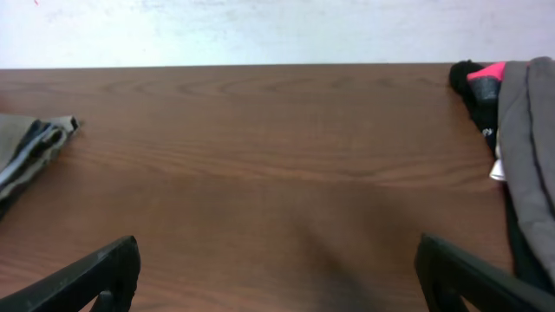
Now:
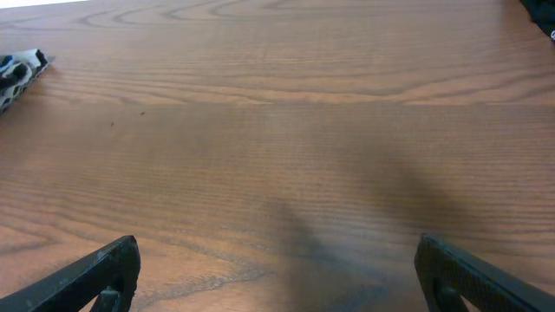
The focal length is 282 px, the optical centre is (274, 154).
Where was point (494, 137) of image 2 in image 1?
[440, 216]
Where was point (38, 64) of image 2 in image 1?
[71, 129]
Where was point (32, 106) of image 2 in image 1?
[67, 168]
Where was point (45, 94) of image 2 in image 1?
[77, 157]
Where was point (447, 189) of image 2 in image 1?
[405, 257]
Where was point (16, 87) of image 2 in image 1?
[52, 149]
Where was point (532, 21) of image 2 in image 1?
[470, 118]
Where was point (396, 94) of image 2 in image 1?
[369, 176]
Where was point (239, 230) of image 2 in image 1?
[248, 287]
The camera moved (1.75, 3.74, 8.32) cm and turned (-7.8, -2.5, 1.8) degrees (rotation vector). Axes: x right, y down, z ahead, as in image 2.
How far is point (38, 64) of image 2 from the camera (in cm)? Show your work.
In image 1: (71, 129)
Lens distortion: small
Without the rotation = (71, 129) rotated by (7.8, 2.5, -1.8) degrees = (84, 97)
Disparity in x = 84 - 38 = 46 px
Pixels from centre = 84 - 274 = -190 px
Depth = (focal length * move right - pixels from centre * move ahead) / disparity = (282 * 1.75 - (-190) * 8.32) / 46 = (493.5 - (-1580.8)) / 46 = 2074.3 / 46 = 45.1 cm
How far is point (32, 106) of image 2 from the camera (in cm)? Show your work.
In image 1: (67, 168)
Lens distortion: small
Without the rotation = (67, 168) rotated by (7.8, 2.5, -1.8) degrees = (85, 136)
Disparity in x = 85 - 32 = 53 px
Pixels from centre = 85 - 274 = -189 px
Depth = (focal length * move right - pixels from centre * move ahead) / disparity = (282 * 1.75 - (-189) * 8.32) / 53 = (493.5 - (-1572.48)) / 53 = 2065.98 / 53 = 39.0 cm
